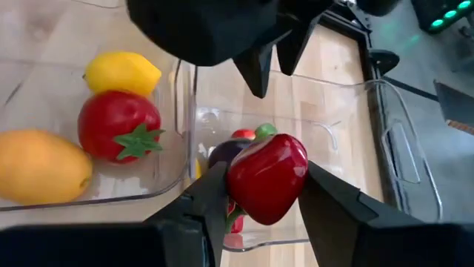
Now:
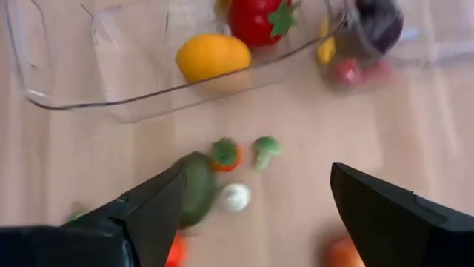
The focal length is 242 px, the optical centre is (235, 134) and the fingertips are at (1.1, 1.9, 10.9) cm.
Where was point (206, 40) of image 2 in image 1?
[21, 141]
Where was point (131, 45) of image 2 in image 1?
out of view
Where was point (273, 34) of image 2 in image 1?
[125, 155]
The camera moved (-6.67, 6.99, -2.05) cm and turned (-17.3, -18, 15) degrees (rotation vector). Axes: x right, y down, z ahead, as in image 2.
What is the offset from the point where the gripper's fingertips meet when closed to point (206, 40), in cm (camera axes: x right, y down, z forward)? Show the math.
In image 1: (21, 141)
Lens distortion: small
With the camera's turn undone = (21, 141) rotated by (17.3, 18, -15) degrees = (127, 110)
Parallax in x = 127 - 206 = -79 px
Pixels from centre = 127 - 235 = -108 px
Depth = (focal length * move right - pixels from centre * move ahead) / parallax = (242 * (-6.67) - (-108) * (-2.05)) / (-79) = (-1614.14 - 221.4) / (-79) = -1835.54 / (-79) = 23.2 cm
Right of the camera = (x - centre x) * depth / focal length = (206 - 235) * 23.2 / 242 = -2.8 cm
Down from the camera = (y - centre y) * depth / focal length = (40 - 134) * 23.2 / 242 = -9.0 cm
From the fingertips = (right, down, depth) - fingertips = (-2.8, -9.0, 23.2) - (1.1, 1.9, 10.9) = (-3.9, -10.9, 12.3) cm
Between the fingers? no
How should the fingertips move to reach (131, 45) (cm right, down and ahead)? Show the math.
In image 1: out of view, so can't triangulate
Depth by eye: about 28.7 cm
Right of the camera: about -12.5 cm
Down from the camera: about -10.6 cm
From the fingertips = (right, down, depth) - fingertips = (-12.5, -10.6, 28.7) - (1.1, 1.9, 10.9) = (-13.6, -12.5, 17.8) cm
Between the fingers? no
